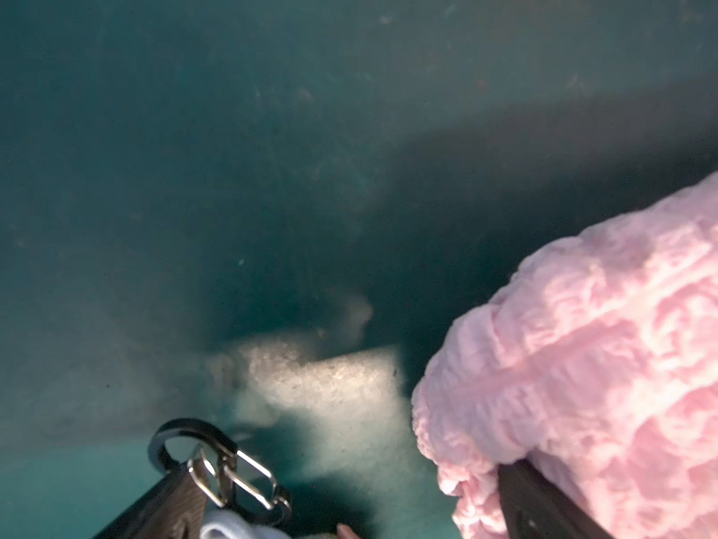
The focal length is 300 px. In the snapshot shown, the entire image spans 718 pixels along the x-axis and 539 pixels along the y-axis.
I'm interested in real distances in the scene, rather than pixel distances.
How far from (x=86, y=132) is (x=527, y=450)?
126 millimetres

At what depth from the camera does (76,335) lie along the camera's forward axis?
8.4 centimetres

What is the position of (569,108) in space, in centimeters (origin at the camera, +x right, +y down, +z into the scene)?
(6.5, -4.6, 9.6)

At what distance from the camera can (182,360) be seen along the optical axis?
0.09 meters

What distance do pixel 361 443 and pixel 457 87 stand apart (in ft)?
0.40

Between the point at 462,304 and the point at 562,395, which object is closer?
the point at 562,395

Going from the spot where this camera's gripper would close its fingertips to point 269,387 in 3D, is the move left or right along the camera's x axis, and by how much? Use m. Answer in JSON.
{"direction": "left", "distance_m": 0.030}

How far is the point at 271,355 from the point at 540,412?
7.8 centimetres

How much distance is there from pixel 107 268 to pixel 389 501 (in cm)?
14.2

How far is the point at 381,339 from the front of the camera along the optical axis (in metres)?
0.11

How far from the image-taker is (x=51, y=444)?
9.2 cm

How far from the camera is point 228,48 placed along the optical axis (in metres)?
0.07

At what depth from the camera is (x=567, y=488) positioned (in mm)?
65

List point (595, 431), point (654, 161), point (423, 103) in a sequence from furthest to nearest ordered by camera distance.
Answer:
point (654, 161), point (423, 103), point (595, 431)

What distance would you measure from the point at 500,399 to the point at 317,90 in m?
0.09

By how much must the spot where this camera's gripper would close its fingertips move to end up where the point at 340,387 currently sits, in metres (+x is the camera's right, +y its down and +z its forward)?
(-0.005, -0.014, 0.018)

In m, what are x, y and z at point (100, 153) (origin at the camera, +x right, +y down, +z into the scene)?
(-0.063, -0.026, 0.073)

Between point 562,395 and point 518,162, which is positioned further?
point 518,162

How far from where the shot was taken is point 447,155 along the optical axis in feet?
0.30

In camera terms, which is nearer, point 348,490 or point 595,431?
point 595,431

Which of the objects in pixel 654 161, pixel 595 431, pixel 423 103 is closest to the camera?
pixel 595 431

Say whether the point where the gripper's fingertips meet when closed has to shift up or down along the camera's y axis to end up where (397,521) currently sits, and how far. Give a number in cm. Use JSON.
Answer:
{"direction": "down", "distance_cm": 6.0}

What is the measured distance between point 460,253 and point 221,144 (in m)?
0.08

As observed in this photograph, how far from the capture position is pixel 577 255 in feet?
0.27

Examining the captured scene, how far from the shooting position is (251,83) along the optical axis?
0.08m

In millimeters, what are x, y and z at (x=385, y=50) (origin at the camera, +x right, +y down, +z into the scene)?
(7, -52, 80)

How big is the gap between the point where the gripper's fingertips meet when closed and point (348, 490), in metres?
0.05
